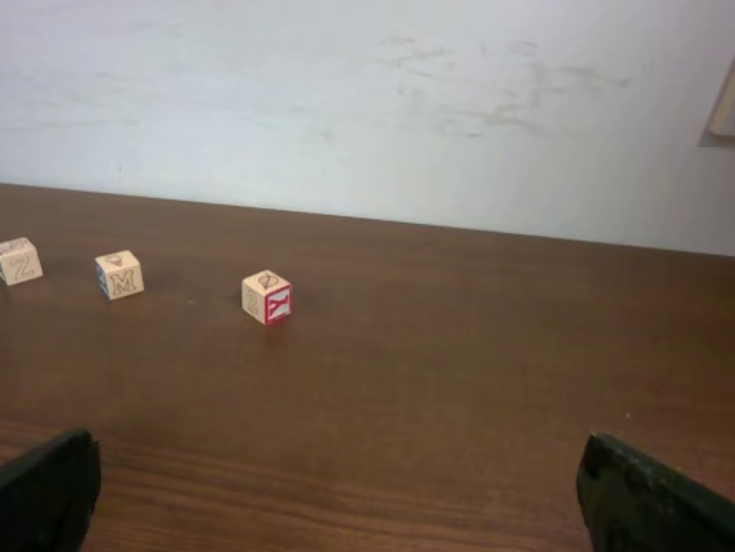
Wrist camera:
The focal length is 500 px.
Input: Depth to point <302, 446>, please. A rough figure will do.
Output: 31 cm
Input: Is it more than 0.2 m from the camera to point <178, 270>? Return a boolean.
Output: true
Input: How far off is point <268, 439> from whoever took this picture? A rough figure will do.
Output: 31 cm
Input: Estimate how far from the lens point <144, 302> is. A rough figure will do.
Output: 43 cm
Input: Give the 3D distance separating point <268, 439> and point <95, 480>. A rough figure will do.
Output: 23 cm
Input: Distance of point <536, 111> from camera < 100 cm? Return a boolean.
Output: true
